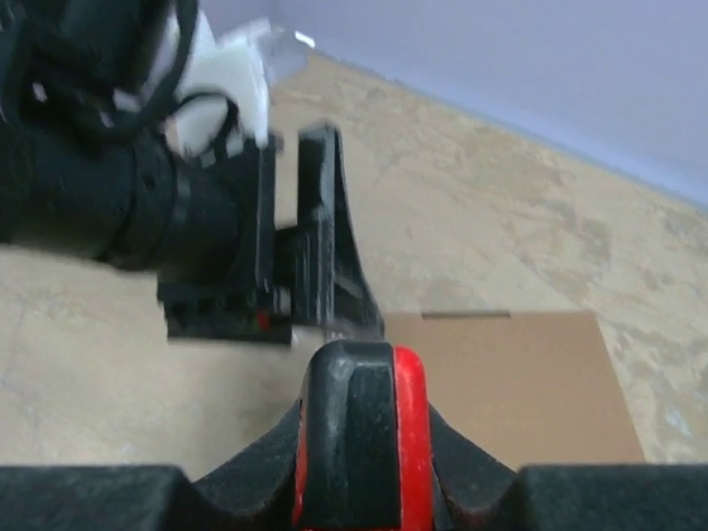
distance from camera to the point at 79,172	7.5 inches.
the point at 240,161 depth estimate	10.3 inches.
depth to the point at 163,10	7.8 inches.
